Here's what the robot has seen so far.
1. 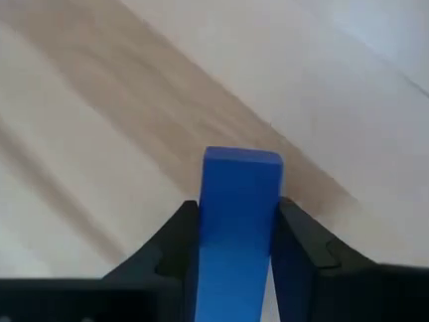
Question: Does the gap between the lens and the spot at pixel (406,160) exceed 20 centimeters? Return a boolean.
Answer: False

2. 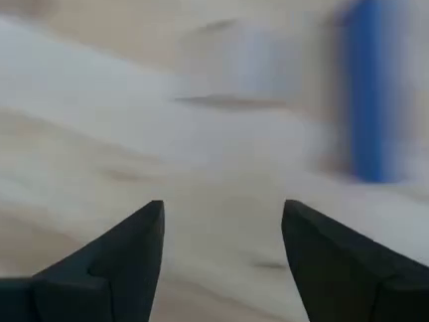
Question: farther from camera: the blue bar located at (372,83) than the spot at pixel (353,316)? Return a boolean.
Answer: True

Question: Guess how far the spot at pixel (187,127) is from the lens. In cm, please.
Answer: About 15.9 centimeters.

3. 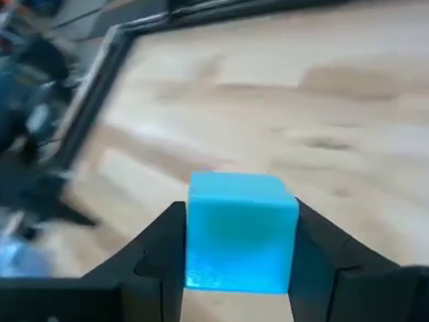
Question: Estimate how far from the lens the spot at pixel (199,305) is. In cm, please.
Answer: About 29.7 centimeters.

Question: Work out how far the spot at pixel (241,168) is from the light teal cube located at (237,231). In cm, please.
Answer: About 24.0 centimeters.

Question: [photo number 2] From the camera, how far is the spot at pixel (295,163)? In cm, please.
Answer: About 16.0 centimeters.

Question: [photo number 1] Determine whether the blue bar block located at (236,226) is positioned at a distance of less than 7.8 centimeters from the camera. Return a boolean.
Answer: False

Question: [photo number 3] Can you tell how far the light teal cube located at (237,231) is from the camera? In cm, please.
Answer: About 9.1 centimeters.

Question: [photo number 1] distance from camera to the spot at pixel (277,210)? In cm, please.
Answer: About 9.9 centimeters.

